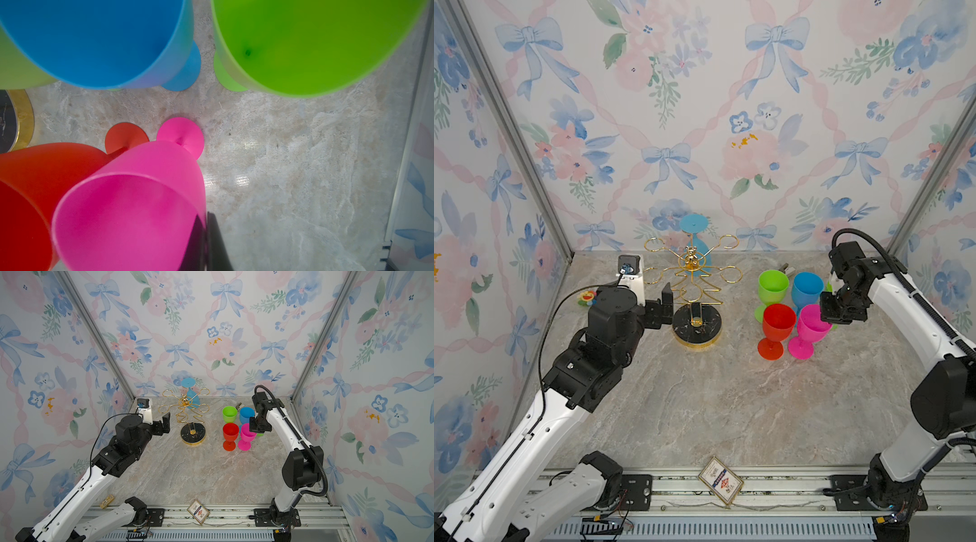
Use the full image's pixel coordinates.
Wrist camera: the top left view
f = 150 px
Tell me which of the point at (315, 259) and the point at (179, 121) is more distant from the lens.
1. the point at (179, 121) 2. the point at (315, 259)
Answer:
2
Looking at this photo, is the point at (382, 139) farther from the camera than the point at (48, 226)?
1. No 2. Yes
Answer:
2
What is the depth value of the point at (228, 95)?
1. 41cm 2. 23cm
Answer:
2
